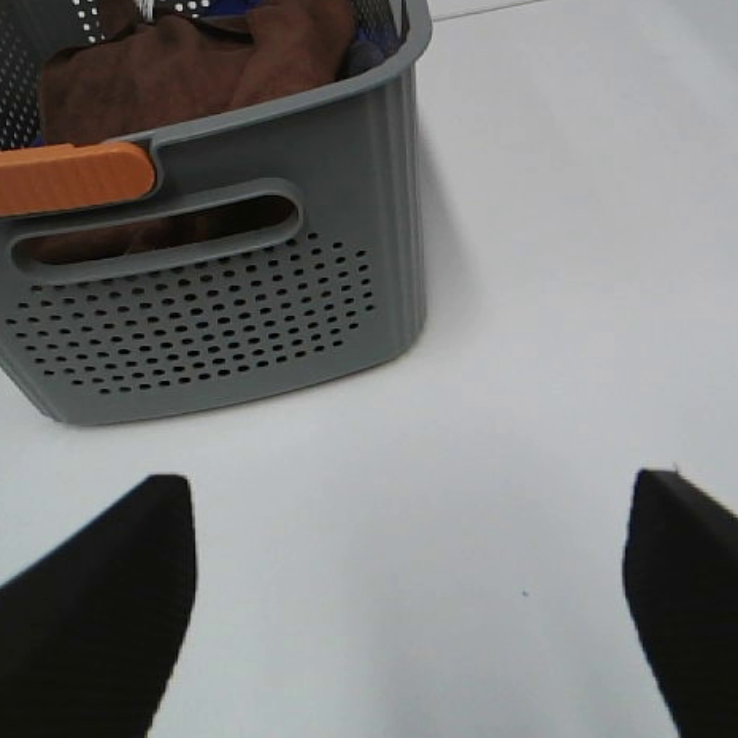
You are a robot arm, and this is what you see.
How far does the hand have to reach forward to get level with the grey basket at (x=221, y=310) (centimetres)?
Around 25.5 centimetres.

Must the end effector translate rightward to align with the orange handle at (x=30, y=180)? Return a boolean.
False

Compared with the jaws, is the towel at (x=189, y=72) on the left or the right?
Left.

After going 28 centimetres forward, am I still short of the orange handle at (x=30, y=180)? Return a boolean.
False

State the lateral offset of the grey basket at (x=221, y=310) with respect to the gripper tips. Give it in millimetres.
87 millimetres left.

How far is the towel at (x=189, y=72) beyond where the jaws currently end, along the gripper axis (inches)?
Around 15.0 inches.

